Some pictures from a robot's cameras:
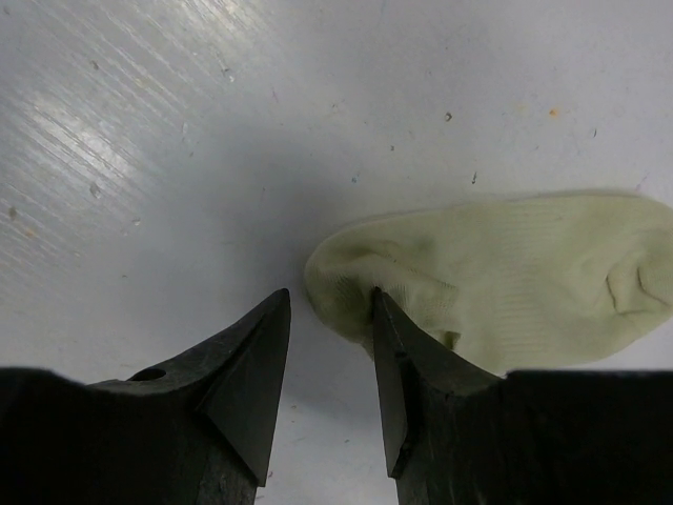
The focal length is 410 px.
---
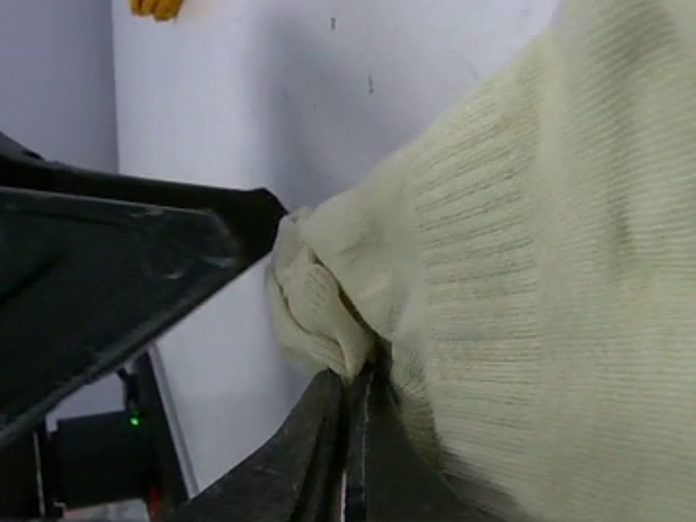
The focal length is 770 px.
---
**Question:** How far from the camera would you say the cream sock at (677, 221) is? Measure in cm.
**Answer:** 7.8 cm

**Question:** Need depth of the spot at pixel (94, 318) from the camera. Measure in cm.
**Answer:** 16.0 cm

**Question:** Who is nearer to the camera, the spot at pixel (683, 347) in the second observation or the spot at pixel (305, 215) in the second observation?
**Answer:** the spot at pixel (683, 347) in the second observation

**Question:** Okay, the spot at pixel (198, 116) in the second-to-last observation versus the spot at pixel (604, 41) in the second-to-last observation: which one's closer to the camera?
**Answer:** the spot at pixel (198, 116) in the second-to-last observation

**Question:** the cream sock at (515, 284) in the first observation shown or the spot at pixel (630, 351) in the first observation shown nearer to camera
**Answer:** the cream sock at (515, 284) in the first observation shown

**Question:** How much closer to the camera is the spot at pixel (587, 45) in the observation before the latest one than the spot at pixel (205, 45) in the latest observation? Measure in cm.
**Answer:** 15.7 cm

